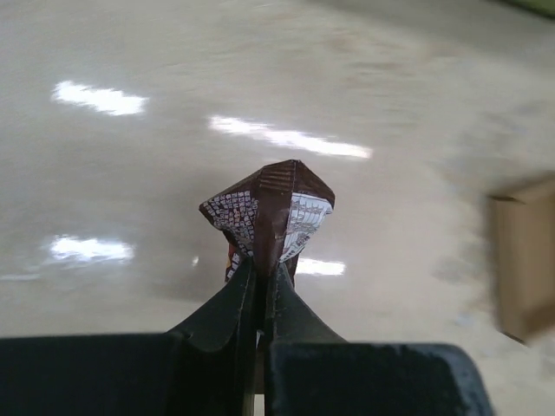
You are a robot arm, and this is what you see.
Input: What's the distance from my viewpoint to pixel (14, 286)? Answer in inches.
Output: 7.6in
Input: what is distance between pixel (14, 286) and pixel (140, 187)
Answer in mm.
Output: 90mm
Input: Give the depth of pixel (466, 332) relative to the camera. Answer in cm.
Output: 31.1cm
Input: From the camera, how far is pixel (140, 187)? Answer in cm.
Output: 20.6cm
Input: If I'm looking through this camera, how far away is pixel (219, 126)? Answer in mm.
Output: 215mm
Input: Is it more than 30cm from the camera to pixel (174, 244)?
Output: no
